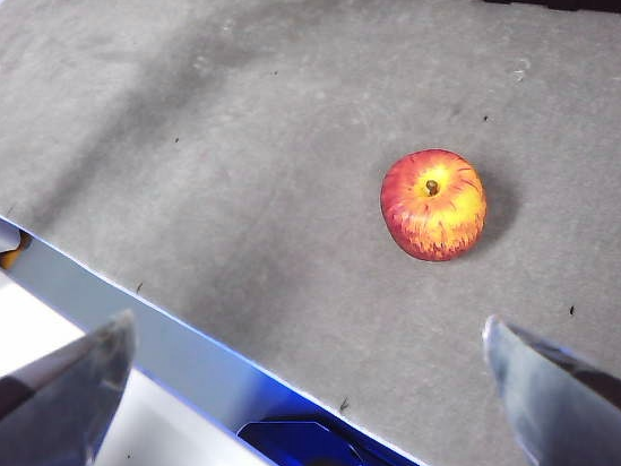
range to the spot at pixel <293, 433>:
40.9 in
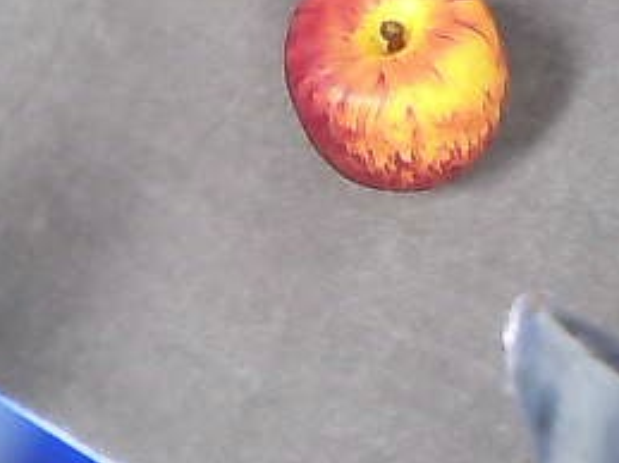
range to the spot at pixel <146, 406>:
14.9 in
